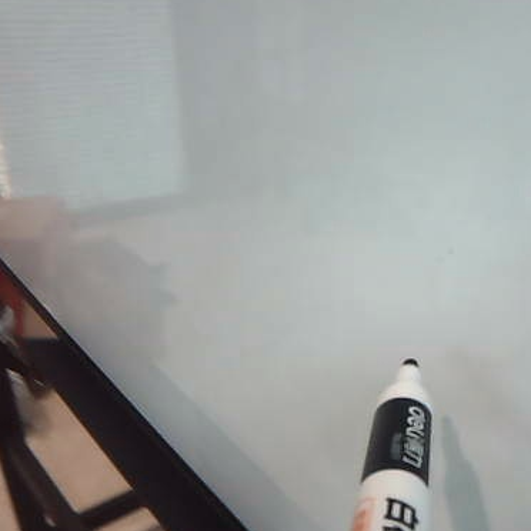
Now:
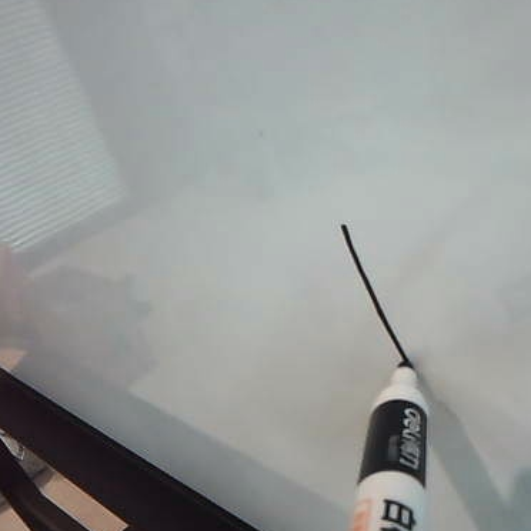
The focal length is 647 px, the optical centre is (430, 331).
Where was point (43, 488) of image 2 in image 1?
[32, 438]
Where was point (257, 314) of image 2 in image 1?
[377, 375]
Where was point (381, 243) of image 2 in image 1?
[528, 363]
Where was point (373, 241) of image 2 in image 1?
[520, 360]
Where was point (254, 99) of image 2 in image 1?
[465, 224]
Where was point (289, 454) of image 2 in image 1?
[344, 498]
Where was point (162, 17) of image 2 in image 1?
[412, 141]
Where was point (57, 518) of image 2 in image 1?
[37, 477]
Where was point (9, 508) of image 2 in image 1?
out of view
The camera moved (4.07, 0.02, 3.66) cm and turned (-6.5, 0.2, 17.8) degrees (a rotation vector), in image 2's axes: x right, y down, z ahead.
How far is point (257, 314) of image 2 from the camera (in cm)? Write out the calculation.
Match in image 1: (377, 375)
Lens distortion: small
Corrected for the turn = (377, 375) rotated by (6.5, -0.2, -17.8) degrees = (380, 317)
Shift in x = 380 - 257 = 123 px
Pixels from centre = 380 - 430 = -50 px
Depth = (focal length * move right - pixels from centre * move ahead) / shift = (647 * 4.07 - (-50) * 3.66) / 123 = (2633.29 - (-183)) / 123 = 2816.29 / 123 = 22.9 cm
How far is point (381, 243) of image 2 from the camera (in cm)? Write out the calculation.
Match in image 1: (528, 363)
Lens distortion: small
Corrected for the turn = (528, 363) rotated by (6.5, -0.2, -17.8) degrees = (520, 259)
Shift in x = 520 - 381 = 139 px
Pixels from centre = 520 - 430 = 90 px
Depth = (focal length * move right - pixels from centre * move ahead) / shift = (647 * 4.07 - 90 * 3.66) / 139 = (2633.29 - 329.4) / 139 = 2303.89 / 139 = 16.6 cm
